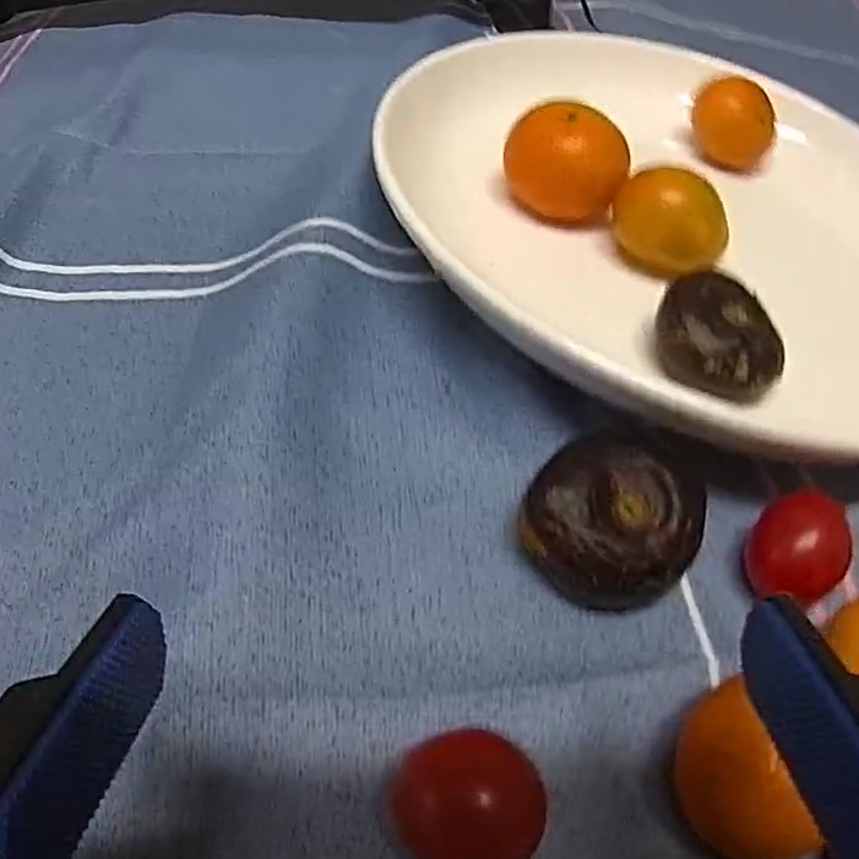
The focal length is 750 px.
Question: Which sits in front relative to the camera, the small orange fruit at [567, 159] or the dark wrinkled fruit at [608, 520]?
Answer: dark wrinkled fruit

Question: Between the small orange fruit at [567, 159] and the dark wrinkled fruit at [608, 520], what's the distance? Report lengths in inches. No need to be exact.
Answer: 5

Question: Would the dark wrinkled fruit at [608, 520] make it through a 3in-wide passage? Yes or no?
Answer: yes

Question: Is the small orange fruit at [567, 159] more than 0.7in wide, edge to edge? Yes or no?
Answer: yes

